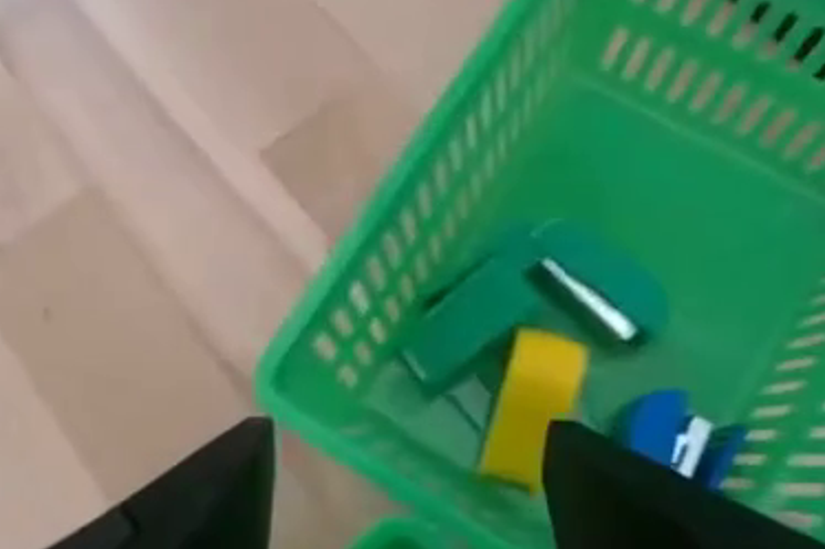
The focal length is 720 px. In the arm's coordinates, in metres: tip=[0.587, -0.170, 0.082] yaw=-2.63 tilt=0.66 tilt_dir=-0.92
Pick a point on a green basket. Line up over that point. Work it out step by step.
Green basket: at (718, 100)
Where the gripper would land: (423, 475)
Offset right in the picture ~ 0.083 m
Offset up in the picture ~ 0.106 m
Picture right, in the arm's axes = (cos(yaw), sin(yaw)) = (cos(-2.63), sin(-2.63)) = (-0.872, -0.490)
Picture up, in the arm's axes = (-sin(yaw), cos(yaw)) = (0.490, -0.872)
Move = offset right * picture right + offset up * picture up = 0.083 * (-0.872, -0.490) + 0.106 * (0.490, -0.872) = (-0.020, -0.133) m
Goal = tip + move = (0.587, -0.170) + (-0.020, -0.133) = (0.567, -0.303) m
Distance to move = sqrt((-0.020)**2 + (-0.133)**2) = 0.134 m
Lined up before moving (within 0.02 m)? 0.134 >= 0.02, so no
